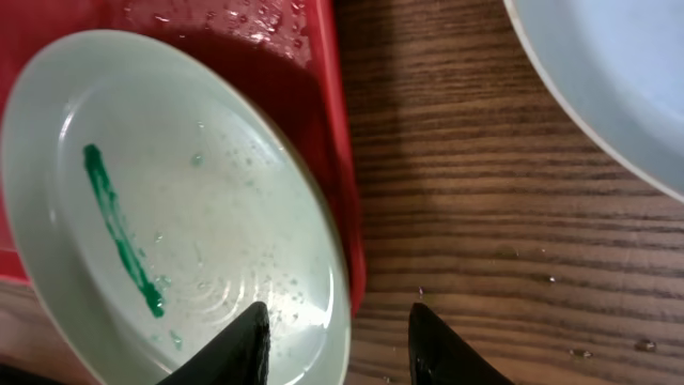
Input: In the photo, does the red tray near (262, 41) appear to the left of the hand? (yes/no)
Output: yes
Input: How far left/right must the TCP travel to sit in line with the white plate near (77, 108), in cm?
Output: With respect to the gripper tips, the lateral displacement of the white plate near (77, 108) is 11.5 centimetres to the left.
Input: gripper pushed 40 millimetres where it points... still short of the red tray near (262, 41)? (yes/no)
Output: yes
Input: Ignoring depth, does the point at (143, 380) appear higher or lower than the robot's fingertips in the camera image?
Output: The point at (143, 380) is lower in the camera image.
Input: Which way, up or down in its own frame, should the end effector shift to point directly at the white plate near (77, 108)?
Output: In the tool frame, the vertical direction toward the white plate near (77, 108) is up.
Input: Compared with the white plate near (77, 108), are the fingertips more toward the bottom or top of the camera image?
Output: The fingertips are nearer the bottom of the camera image than the white plate near (77, 108).
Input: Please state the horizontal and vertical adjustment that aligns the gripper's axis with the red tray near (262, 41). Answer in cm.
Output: To line the gripper up with the red tray near (262, 41) in its own frame, it should move 2.6 centimetres to the left and 6.9 centimetres up.
